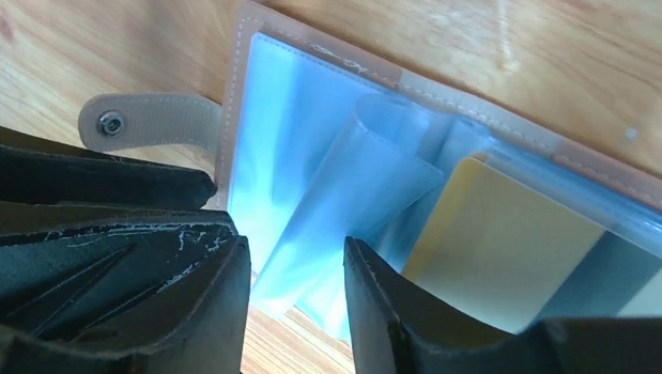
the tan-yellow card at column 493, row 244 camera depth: 13 centimeters
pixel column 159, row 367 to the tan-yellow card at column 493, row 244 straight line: 10 centimeters
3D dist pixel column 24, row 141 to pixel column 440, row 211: 13 centimeters
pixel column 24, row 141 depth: 14 centimeters
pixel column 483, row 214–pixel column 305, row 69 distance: 7 centimeters
